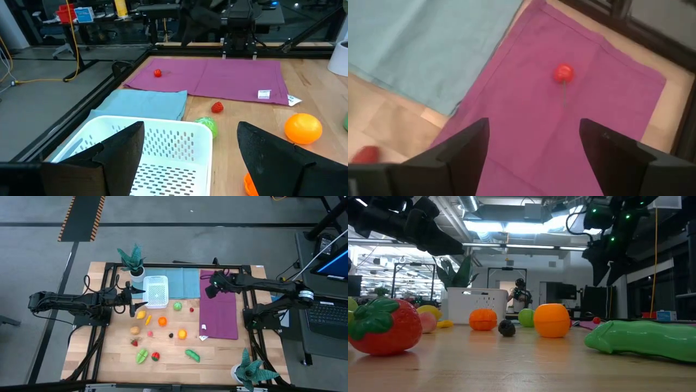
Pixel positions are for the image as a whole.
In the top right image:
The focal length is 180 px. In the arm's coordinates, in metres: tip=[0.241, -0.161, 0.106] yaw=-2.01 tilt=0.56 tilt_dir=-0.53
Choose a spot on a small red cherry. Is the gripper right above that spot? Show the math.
Small red cherry: pixel (564, 72)
Spot straight below the gripper: (524, 129)
Offset right in the image ≈ 0.049 m
Offset up in the image ≈ 0.072 m
Image right, in the arm's axes = (cos(yaw), sin(yaw)) = (cos(-2.01), sin(-2.01)) = (-0.425, -0.905)
Image up, in the arm's axes = (-sin(yaw), cos(yaw)) = (0.905, -0.425)
Move = offset right × image right + offset up × image up = 0.049 × (-0.425, -0.905) + 0.072 × (0.905, -0.425) = (0.044, -0.075) m
New position = tip + move = (0.241, -0.161) + (0.044, -0.075) = (0.285, -0.236) m
Length of the move = √(0.044² + (-0.075)²) = 0.087 m
Lined up (within 0.02 m)? 0.087 ≥ 0.02, so no
